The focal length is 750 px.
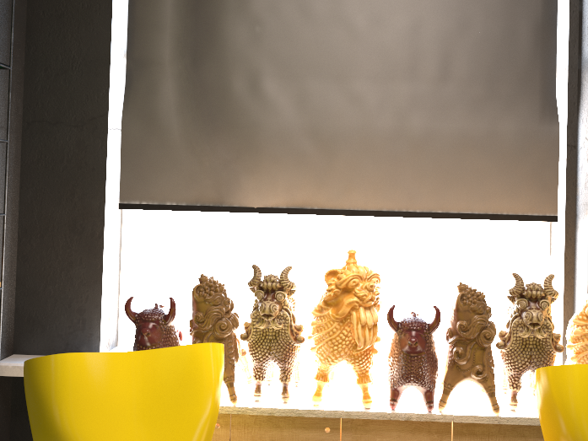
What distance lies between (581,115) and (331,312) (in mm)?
1581

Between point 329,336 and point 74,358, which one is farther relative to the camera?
point 329,336

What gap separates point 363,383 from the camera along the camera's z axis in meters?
3.10

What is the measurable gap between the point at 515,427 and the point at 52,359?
6.01 ft

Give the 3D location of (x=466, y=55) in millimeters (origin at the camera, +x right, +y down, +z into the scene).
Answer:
(857, -819, 3618)

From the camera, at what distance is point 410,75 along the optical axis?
364cm

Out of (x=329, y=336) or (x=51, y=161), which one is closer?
(x=329, y=336)

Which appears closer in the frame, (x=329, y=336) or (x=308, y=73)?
(x=329, y=336)

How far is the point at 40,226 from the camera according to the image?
12.5 ft

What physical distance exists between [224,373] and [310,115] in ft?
4.35

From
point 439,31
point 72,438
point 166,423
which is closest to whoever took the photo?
point 72,438

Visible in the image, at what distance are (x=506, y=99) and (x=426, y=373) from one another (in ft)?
4.73

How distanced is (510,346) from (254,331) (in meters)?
1.06

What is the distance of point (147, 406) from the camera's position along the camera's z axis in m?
2.51

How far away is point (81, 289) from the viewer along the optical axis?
3819 millimetres

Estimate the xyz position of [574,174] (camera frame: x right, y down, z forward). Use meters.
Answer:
(1.38, -0.22, 3.59)

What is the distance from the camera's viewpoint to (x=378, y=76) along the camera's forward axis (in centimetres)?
366

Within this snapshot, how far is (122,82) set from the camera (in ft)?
13.0

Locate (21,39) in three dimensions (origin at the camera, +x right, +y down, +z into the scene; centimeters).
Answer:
(-136, -91, 375)

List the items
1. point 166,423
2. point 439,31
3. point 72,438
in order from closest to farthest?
point 72,438, point 166,423, point 439,31

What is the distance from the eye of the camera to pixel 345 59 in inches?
145

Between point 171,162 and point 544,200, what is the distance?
186 cm

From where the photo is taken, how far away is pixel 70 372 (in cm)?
238
